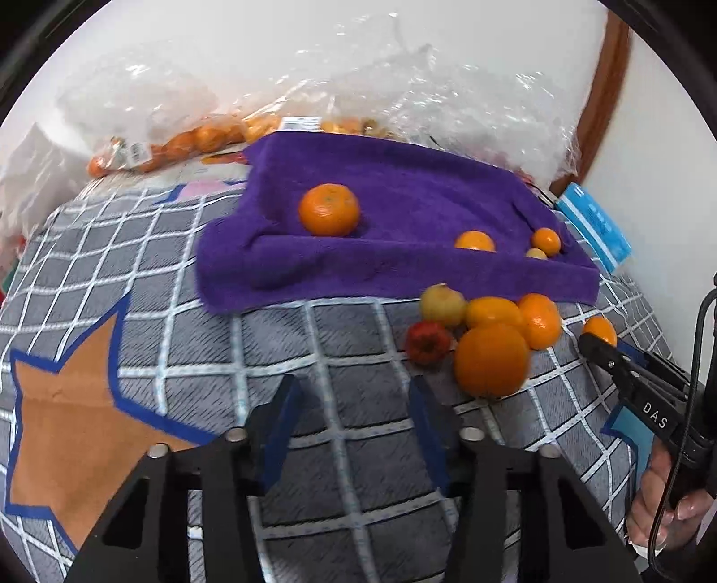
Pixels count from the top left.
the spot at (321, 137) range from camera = 0.255m
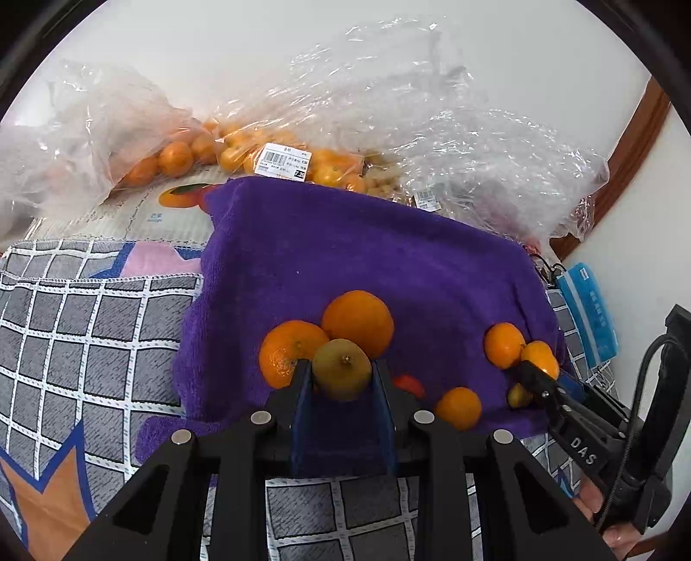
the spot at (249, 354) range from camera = 0.146m
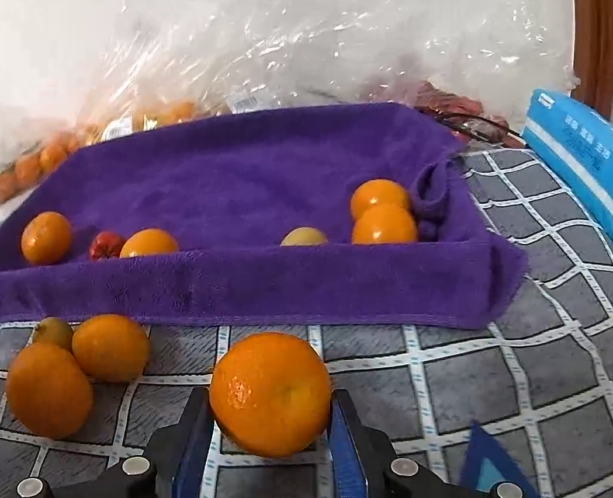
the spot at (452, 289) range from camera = 0.145m
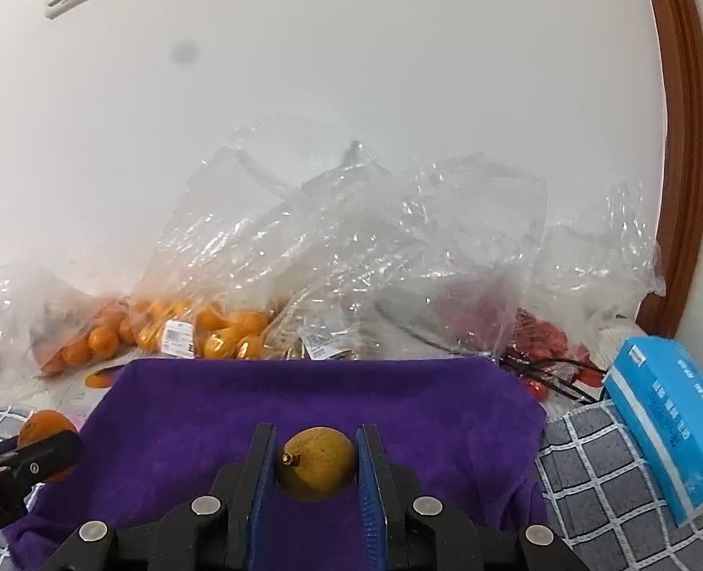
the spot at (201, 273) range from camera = 0.366m
